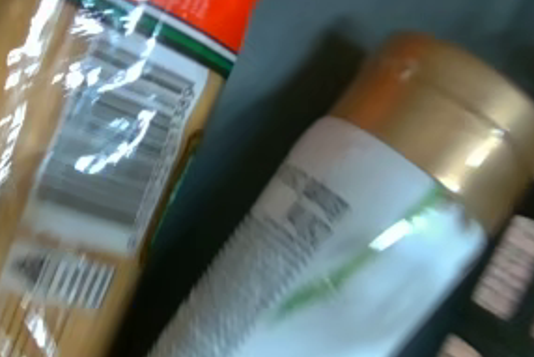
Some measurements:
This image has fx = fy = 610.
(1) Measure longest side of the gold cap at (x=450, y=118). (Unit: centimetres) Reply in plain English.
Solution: Physically, the gold cap at (x=450, y=118) is about 4.6 cm in length.
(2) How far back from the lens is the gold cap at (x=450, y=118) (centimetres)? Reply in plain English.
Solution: The gold cap at (x=450, y=118) appears at a camera distance of 12.7 cm.
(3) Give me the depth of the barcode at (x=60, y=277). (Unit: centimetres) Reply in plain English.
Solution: The camera sees the barcode at (x=60, y=277) at a depth of 12.9 cm.
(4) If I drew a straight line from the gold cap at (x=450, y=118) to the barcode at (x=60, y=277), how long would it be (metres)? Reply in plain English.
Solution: Taking depth into account, the gold cap at (x=450, y=118) and the barcode at (x=60, y=277) are 0.089 m apart.
